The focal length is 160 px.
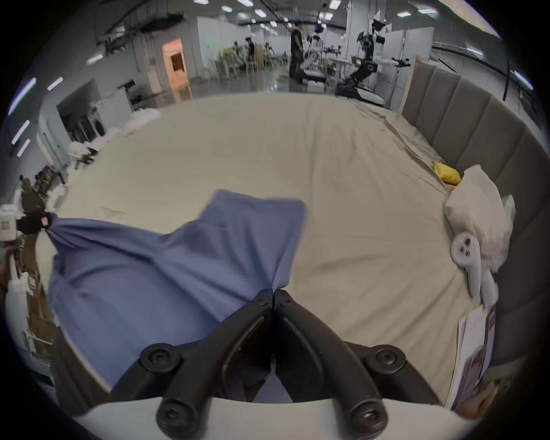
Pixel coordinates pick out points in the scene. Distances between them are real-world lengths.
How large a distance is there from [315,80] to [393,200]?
3703 millimetres

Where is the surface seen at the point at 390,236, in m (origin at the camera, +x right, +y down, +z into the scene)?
(0.177, 0.024, 0.210)

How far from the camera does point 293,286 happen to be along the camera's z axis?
17.7cm

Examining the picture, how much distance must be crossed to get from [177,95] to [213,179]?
17.240 ft

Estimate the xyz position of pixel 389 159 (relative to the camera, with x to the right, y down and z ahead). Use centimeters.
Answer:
(28.5, -15.1, 32.1)

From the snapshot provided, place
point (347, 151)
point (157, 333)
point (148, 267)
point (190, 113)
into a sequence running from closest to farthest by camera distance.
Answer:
1. point (157, 333)
2. point (148, 267)
3. point (347, 151)
4. point (190, 113)

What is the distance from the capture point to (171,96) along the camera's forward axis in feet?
10.453

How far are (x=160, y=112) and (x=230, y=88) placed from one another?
3.346 m

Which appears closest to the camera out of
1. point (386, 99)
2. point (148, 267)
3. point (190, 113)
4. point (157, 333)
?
point (157, 333)

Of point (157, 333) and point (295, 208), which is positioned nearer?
point (157, 333)

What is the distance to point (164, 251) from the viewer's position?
162 mm

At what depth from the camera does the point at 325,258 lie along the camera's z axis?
19.5 centimetres

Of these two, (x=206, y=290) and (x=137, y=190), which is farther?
(x=137, y=190)

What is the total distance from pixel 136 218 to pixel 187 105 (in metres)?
0.717

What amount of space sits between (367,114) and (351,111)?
7.8 cm

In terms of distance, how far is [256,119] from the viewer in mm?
420

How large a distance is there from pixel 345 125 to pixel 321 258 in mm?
426

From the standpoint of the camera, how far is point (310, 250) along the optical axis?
202mm

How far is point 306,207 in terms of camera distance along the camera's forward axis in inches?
9.41

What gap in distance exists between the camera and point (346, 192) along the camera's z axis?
25.6cm

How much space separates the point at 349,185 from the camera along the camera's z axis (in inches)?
10.46

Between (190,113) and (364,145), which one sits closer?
(364,145)

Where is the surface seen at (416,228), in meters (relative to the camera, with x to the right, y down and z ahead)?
(0.249, 0.015, 0.215)
